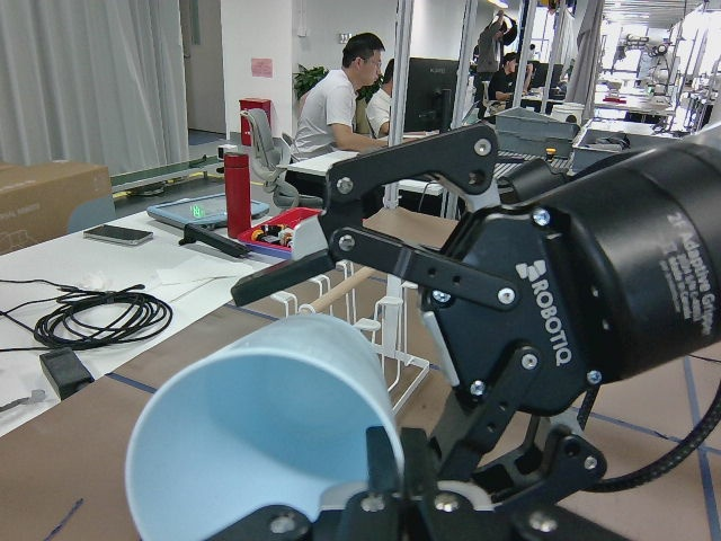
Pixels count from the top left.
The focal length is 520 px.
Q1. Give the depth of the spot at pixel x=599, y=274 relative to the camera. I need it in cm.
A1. It's roughly 16.6 cm from the lens.

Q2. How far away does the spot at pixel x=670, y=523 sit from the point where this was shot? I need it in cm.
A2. Roughly 52.4 cm from the viewpoint.

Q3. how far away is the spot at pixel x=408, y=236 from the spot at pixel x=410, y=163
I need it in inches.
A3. The distance is about 43.7 in.

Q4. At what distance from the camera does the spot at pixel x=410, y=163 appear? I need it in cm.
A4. That's 17.6 cm.

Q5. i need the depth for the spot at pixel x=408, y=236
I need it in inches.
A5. The depth is 50.4 in.

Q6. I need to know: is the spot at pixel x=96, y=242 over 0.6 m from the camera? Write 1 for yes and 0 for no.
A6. 1

